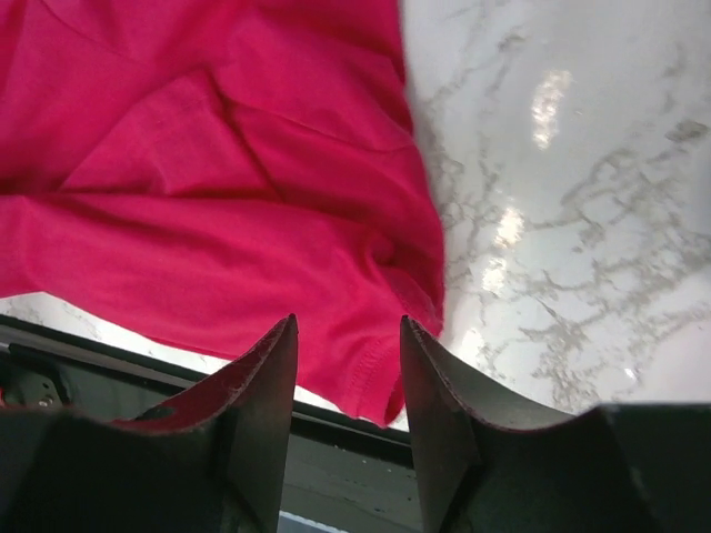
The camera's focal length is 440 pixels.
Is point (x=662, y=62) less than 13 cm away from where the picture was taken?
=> no
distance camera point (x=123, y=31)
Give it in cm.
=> 19.9 cm or so.
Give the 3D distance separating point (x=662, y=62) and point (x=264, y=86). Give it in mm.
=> Somewhere around 163 mm.
